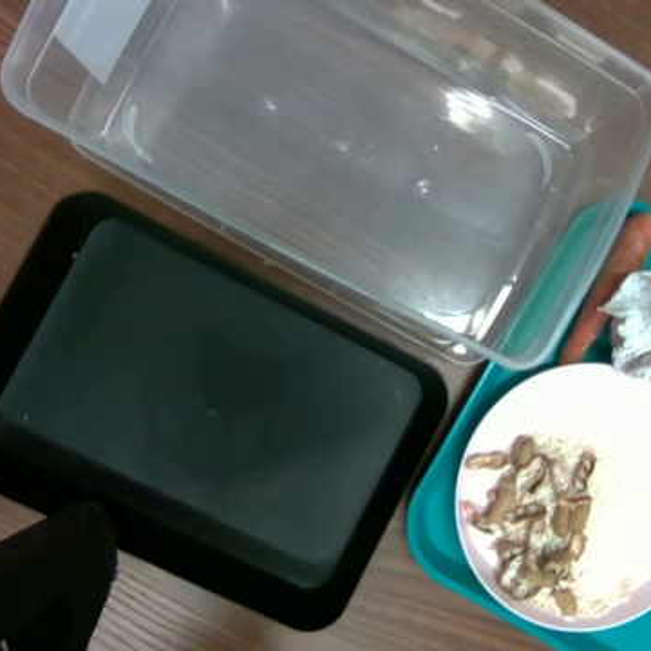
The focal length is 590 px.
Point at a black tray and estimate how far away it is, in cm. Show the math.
Pixel: (194, 416)
Opposite edges: (123, 548), (256, 281)
Apparent span = √((256 − 123)² + (548 − 281)²) = 298 px
Real span ≈ 19.3 cm
Depth = focal length × real span / apparent span = 590 × 19.3 / 298 = 38.2 cm
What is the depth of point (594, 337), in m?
0.403
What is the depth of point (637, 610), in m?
0.412
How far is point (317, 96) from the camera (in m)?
0.401
